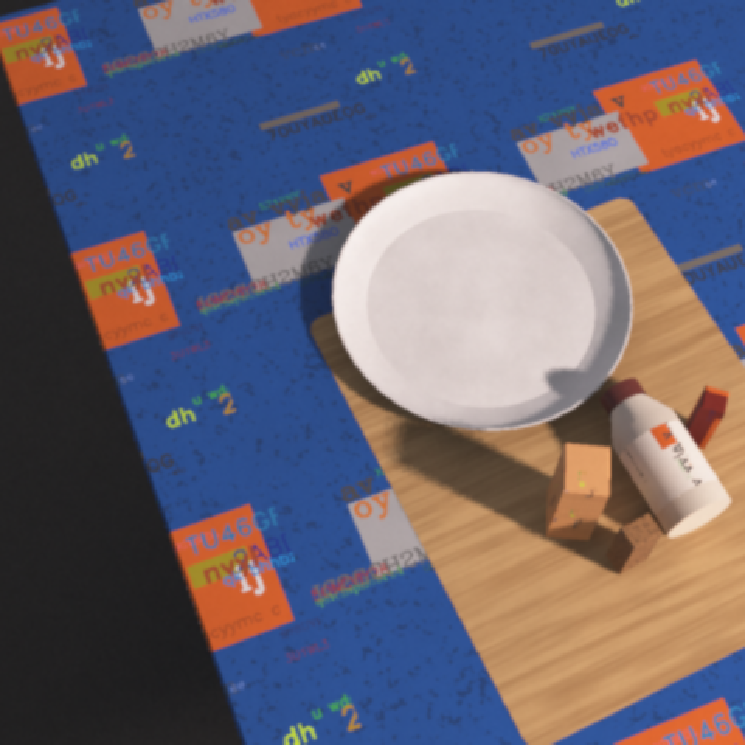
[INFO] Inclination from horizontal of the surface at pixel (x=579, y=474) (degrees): 0
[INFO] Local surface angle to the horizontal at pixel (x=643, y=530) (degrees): 1
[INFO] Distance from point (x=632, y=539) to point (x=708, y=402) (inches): 4.4
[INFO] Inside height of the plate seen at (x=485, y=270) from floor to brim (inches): 0.6
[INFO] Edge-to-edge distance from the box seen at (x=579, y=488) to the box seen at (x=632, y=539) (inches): 0.6
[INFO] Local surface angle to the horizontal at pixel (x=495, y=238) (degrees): 0
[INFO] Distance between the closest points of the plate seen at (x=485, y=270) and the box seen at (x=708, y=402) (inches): 2.4
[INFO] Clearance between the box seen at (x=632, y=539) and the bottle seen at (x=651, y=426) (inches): 0.6
